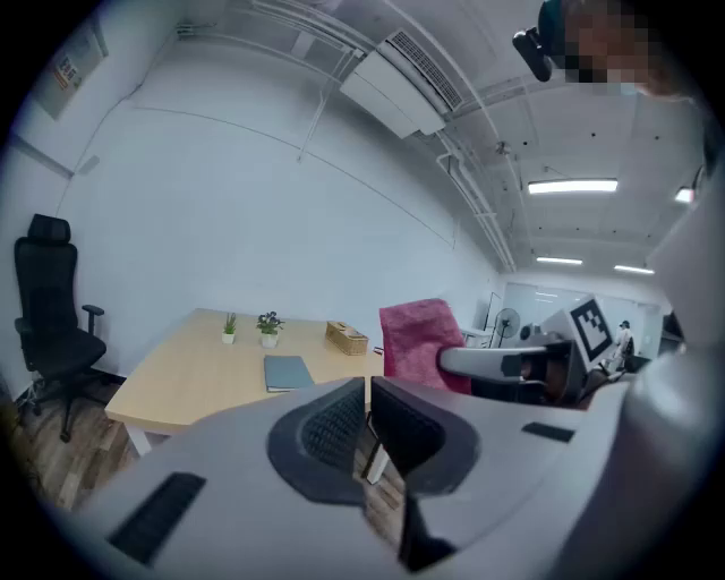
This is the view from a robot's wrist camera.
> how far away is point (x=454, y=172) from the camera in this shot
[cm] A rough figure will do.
176 cm
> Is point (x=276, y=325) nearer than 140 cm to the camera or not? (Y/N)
Y
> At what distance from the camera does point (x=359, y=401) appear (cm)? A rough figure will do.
9 cm
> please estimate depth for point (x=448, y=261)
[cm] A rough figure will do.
258 cm
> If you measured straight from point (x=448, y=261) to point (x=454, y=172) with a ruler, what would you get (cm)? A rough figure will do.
133 cm
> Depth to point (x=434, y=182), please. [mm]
2270 mm
